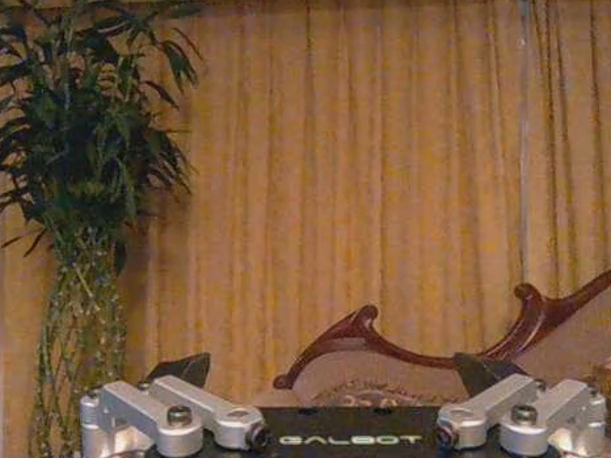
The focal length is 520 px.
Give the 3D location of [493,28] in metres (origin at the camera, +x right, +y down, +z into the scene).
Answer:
(0.872, -0.930, 2.393)

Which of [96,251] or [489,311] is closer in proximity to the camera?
[96,251]

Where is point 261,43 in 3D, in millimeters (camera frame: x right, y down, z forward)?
(-213, -896, 2517)

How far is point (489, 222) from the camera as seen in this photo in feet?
7.595

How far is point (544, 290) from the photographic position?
2272 mm

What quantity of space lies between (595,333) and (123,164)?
67.76 inches

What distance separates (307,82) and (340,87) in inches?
6.27

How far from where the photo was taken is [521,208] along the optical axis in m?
2.332

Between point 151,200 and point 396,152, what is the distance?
1.190 m

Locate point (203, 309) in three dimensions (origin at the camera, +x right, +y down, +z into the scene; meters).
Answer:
(-0.485, 0.383, 2.454)

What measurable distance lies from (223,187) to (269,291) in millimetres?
549

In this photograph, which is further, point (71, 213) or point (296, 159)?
point (296, 159)

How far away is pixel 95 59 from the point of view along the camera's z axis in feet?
6.557

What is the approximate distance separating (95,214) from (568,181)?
2.007 metres

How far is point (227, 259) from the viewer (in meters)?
2.459

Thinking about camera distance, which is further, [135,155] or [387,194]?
[387,194]

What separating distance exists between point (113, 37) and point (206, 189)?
0.768 m

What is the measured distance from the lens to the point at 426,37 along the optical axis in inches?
95.87

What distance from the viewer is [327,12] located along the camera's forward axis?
249.5 centimetres

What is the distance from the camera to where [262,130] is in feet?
8.141

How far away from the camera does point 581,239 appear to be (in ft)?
7.526
